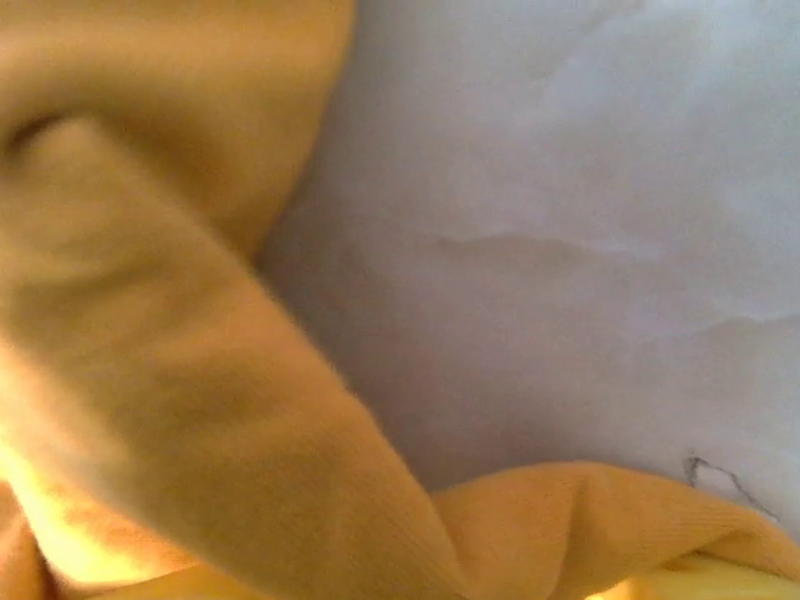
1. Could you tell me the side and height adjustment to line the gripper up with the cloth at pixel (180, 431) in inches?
Left: 1.2 inches / up: 1.5 inches
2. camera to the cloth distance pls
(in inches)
2.4 inches
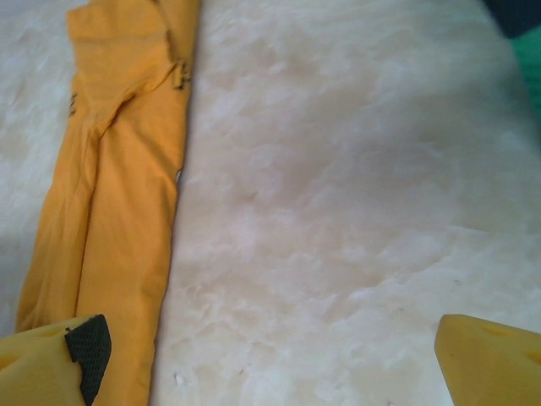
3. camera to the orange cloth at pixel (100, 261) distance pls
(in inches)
11.9 inches
